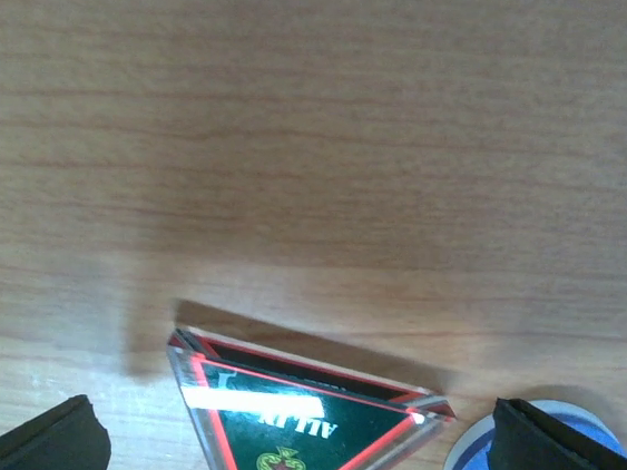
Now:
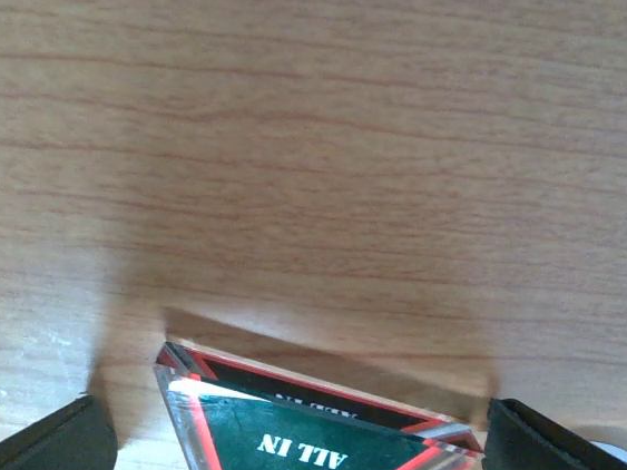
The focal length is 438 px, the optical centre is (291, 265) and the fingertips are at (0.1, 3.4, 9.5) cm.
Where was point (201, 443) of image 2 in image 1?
[208, 417]
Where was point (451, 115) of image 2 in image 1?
[408, 125]
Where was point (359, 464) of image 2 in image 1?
[348, 433]
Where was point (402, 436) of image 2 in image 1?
[386, 405]
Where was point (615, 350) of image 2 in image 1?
[569, 323]
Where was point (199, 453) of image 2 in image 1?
[208, 427]
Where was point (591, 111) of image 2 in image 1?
[529, 117]
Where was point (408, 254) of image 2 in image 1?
[380, 245]
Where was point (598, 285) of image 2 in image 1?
[547, 266]
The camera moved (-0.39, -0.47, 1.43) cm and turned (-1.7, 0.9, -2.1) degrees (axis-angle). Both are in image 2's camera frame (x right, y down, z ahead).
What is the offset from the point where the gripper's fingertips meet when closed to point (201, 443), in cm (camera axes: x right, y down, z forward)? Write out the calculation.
Match in image 1: (208, 417)
Lens distortion: small
Without the rotation = (208, 417) rotated by (1.7, -0.9, 2.1) degrees = (196, 400)
Parallax in y = 400 - 443 = -43 px
Pixels from centre = 400 - 265 = 135 px
Depth = (focal length × move down - pixels from centre × move ahead) / parallax = (438 × (-0.47) - 135 × 1.43) / (-43) = (-205.86 - 193.05) / (-43) = -398.91 / (-43) = 9.3 cm
Right of the camera = (x - centre x) × depth / focal length = (201 - 291) × 9.3 / 438 = -1.9 cm
Down from the camera = (y - centre y) × depth / focal length = (443 - 265) × 9.3 / 438 = 3.8 cm
From the fingertips = (right, down, depth) - fingertips = (-1.9, 3.8, 9.3) - (0.1, 3.4, 9.5) = (-2.0, 0.4, -0.2) cm
Would the fingertips close on that exact spot? maybe
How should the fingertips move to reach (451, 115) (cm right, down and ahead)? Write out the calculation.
Match in image 1: (408, 125)
Lens distortion: small
Without the rotation = (408, 125) rotated by (1.7, -0.9, 2.1) degrees = (407, 115)
Parallax in x = 407 - 451 = -44 px
Pixels from centre = 407 - 291 = 116 px
Depth = (focal length × move right - pixels from centre × move ahead) / parallax = (438 × (-0.39) - 116 × 1.43) / (-44) = (-170.82 - 165.88) / (-44) = -336.7 / (-44) = 7.7 cm
Right of the camera = (x - centre x) × depth / focal length = (451 - 291) × 7.7 / 438 = 2.8 cm
Down from the camera = (y - centre y) × depth / focal length = (115 - 265) × 7.7 / 438 = -2.6 cm
From the fingertips = (right, down, depth) - fingertips = (2.8, -2.6, 7.7) - (0.1, 3.4, 9.5) = (2.7, -6.0, -1.8) cm
Would the fingertips close on that exact spot? no
